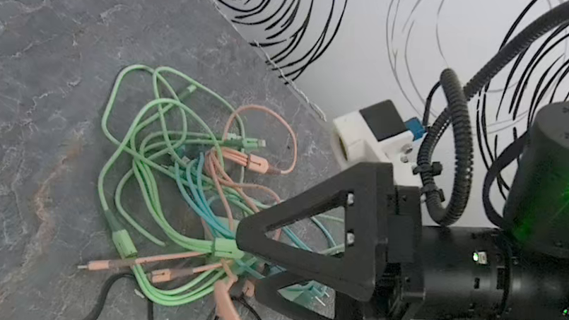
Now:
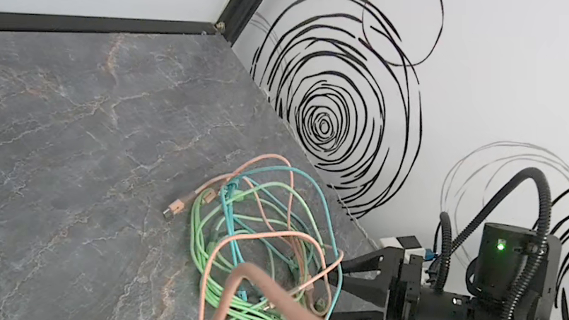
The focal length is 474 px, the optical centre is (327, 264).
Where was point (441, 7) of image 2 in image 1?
out of view
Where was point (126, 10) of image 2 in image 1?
out of view
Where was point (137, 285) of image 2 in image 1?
out of view
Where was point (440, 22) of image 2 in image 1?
out of view
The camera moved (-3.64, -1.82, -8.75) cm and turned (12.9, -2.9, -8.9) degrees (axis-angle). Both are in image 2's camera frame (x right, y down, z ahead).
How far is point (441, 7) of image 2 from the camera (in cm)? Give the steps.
In image 1: out of view, so can't triangulate
Depth ≈ 62.2 cm
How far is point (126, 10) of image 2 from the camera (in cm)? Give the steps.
In image 1: out of view, so can't triangulate
Depth ≈ 60.7 cm
